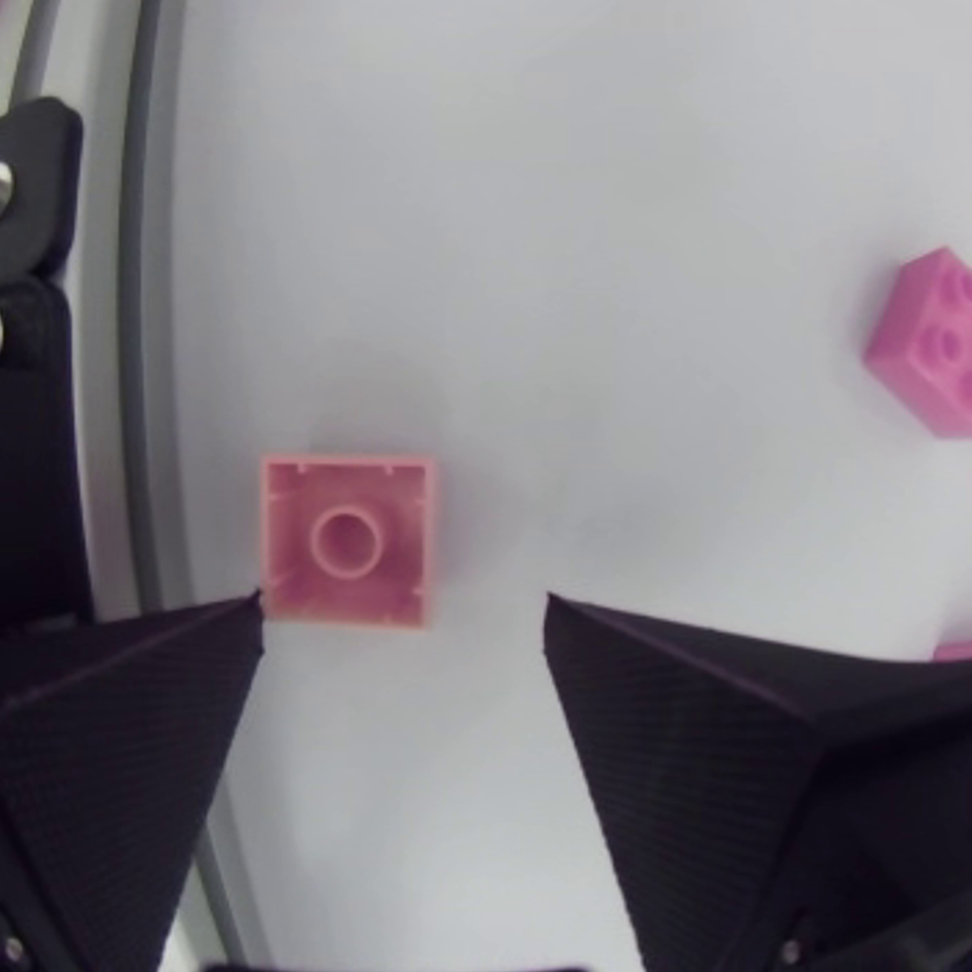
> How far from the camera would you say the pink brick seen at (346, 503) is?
4.5 in
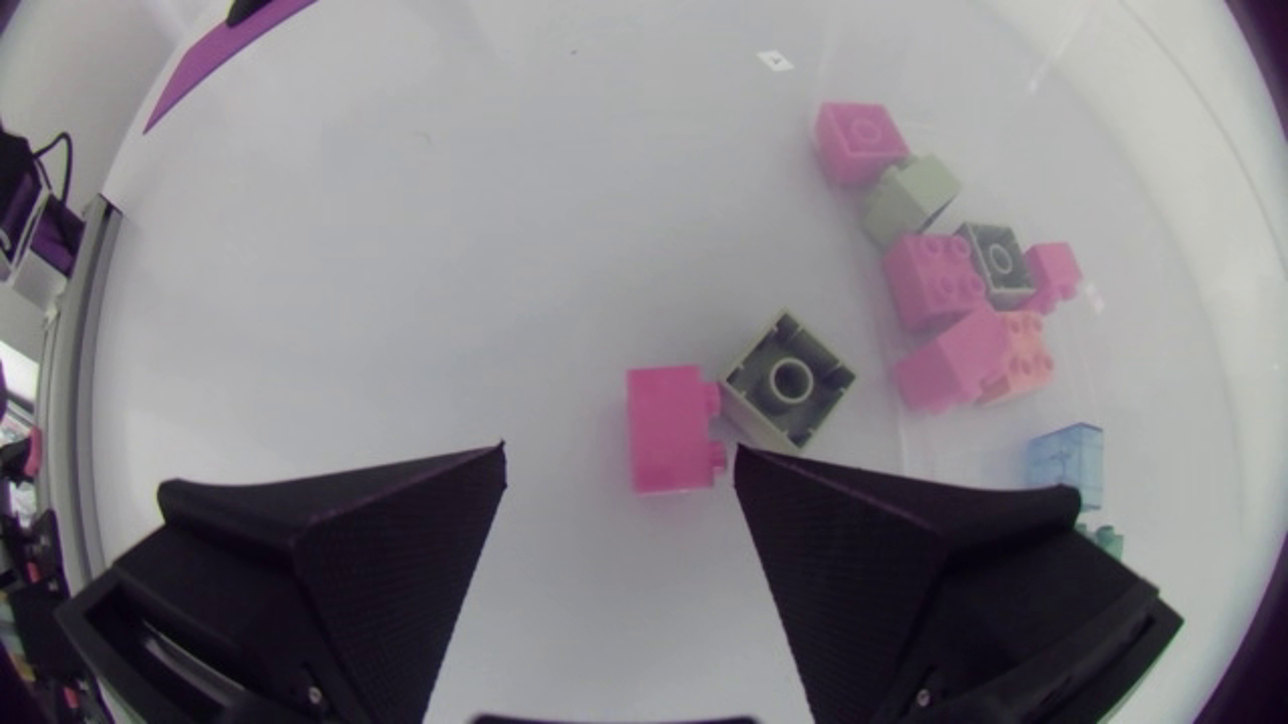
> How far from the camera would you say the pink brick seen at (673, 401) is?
4.4 in
